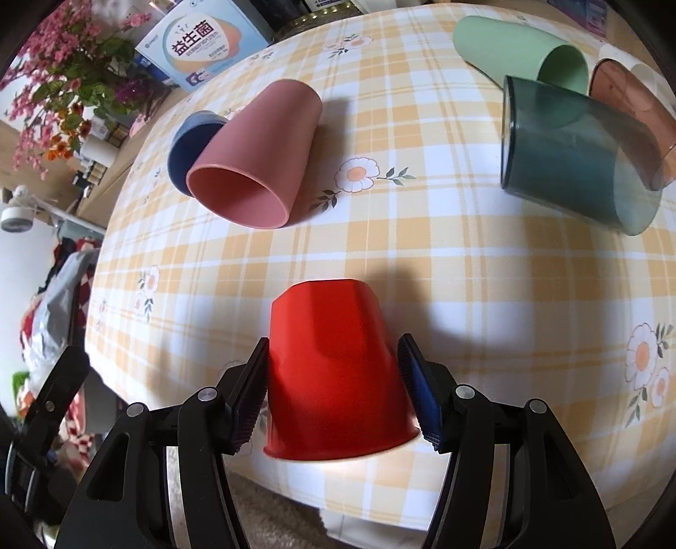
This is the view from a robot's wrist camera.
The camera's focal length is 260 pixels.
Question: Assess if the point at <363, 384> is at a larger distance from the camera than the point at <453, 105>.
(A) Yes
(B) No
Answer: (B) No

Question: is the point at <492, 250> nearer to camera compared to the point at <540, 159>
(A) No
(B) Yes
Answer: (A) No

Question: Tell me the distance between the camera and the point at <460, 186>.
(A) 133 mm
(B) 221 mm
Answer: (A) 133 mm

Question: What distance is the point at <508, 196> from the camera at?
(A) 60 mm
(B) 120 mm
(C) 30 mm
(D) 241 mm
Answer: (B) 120 mm

